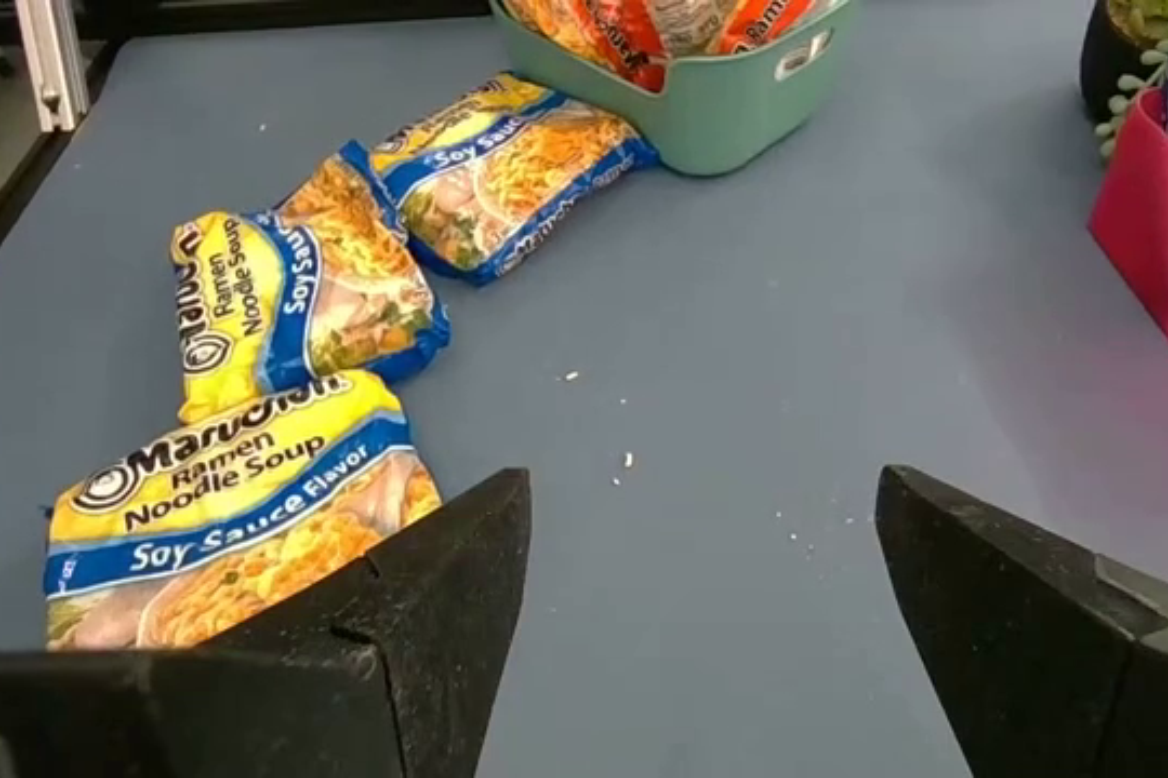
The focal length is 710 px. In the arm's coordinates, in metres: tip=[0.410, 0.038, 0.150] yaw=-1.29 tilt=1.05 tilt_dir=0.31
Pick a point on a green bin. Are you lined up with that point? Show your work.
Green bin: at (723, 109)
Going straight down, the gripper lands at: (711, 748)
Gap right in the picture ≈ 0.017 m
Gap up in the picture ≈ 0.271 m
Picture right, in the arm's axes = (cos(yaw), sin(yaw)) = (cos(-1.29), sin(-1.29)) = (0.277, -0.961)
Picture up, in the arm's axes = (-sin(yaw), cos(yaw)) = (0.961, 0.277)
Move = gap right × picture right + gap up × picture up = 0.017 × (0.277, -0.961) + 0.271 × (0.961, 0.277) = (0.265, 0.059) m
Goal = tip + move = (0.410, 0.038) + (0.265, 0.059) = (0.675, 0.097) m
Distance to move = √(0.265² + 0.059²) = 0.271 m
Lined up (within 0.02 m)? 0.271 ≥ 0.02, so no
